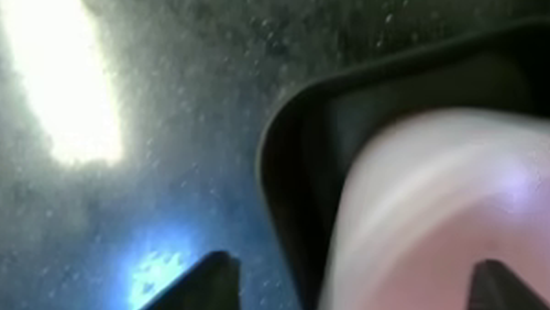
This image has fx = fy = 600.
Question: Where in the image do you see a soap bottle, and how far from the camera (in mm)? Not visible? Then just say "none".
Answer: none

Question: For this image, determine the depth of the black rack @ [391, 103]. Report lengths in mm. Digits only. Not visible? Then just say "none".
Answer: 173

